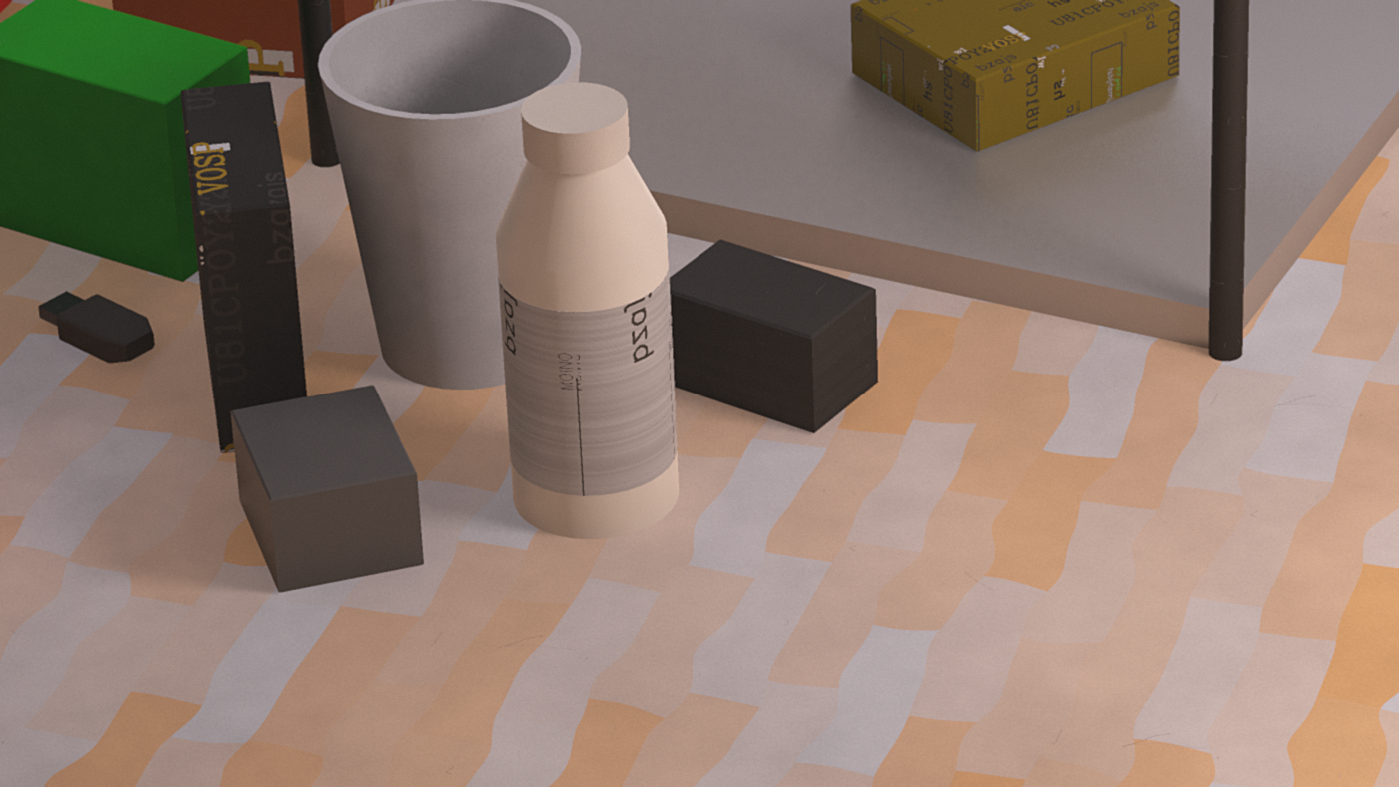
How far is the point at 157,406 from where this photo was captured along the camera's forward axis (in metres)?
1.610

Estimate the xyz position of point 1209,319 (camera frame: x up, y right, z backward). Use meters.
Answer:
(0.023, 0.154, -1.606)

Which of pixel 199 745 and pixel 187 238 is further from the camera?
pixel 187 238

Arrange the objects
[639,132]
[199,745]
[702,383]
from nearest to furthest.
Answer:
[199,745] < [702,383] < [639,132]

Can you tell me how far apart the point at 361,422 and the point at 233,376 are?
0.181 ft

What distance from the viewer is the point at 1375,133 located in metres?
1.708

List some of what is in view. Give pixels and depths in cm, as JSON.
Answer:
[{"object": "block", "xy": [772, 336], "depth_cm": 157.3}, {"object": "bottle", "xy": [586, 324], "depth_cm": 150.0}]

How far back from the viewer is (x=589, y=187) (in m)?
1.488

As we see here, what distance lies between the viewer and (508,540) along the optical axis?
153.9cm

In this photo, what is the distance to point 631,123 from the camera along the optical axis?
172.1 cm

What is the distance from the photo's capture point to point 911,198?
5.488 ft

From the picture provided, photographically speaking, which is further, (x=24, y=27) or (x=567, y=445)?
(x=24, y=27)

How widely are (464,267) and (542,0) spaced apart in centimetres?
23.6

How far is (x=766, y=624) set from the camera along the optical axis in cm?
149.7

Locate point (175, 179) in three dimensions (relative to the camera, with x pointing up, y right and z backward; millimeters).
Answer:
(67, -163, -1654)

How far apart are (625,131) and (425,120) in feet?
0.278

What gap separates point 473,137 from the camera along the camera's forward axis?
1554mm

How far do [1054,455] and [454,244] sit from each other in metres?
0.189
